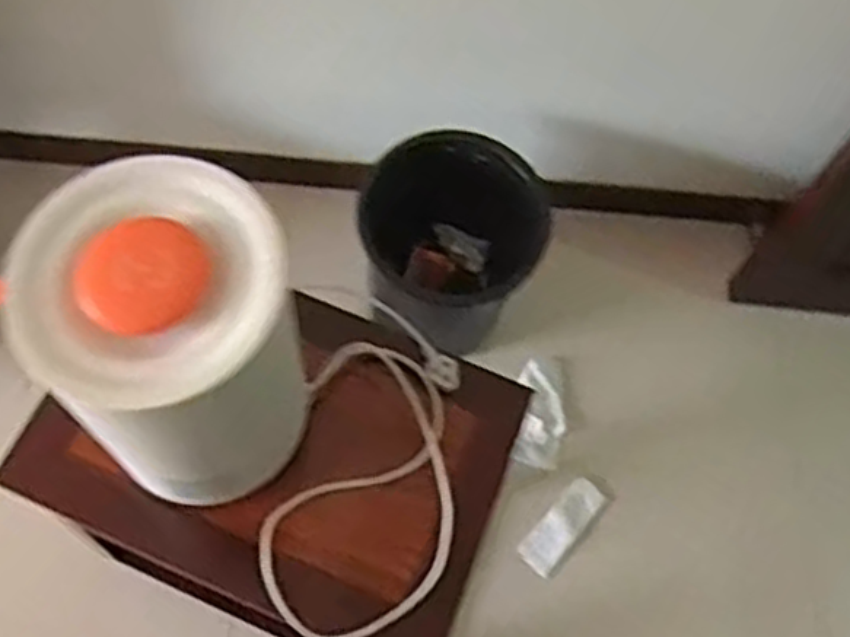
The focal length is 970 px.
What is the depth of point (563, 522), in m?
1.337
